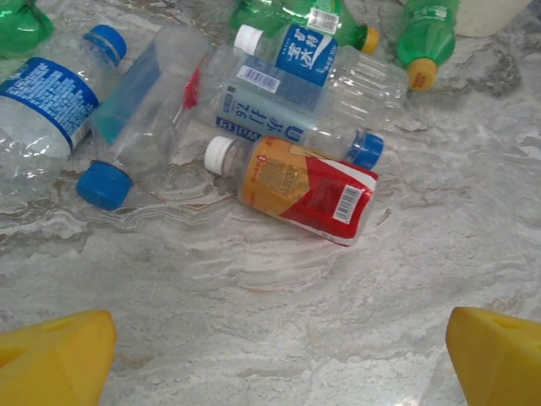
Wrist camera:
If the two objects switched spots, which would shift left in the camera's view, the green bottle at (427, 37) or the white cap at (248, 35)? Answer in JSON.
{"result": "the green bottle"}
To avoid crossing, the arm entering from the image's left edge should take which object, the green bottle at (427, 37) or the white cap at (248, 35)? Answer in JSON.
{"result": "the white cap"}
